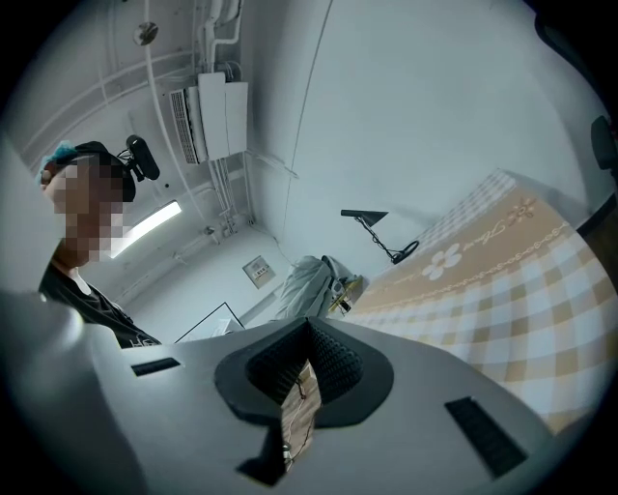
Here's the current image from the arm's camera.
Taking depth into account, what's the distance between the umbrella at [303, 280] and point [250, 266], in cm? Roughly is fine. 283 cm
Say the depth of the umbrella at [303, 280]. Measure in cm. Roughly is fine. 23 cm
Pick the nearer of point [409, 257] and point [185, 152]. point [409, 257]
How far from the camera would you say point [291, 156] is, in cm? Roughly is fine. 144 cm
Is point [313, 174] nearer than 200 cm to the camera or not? yes
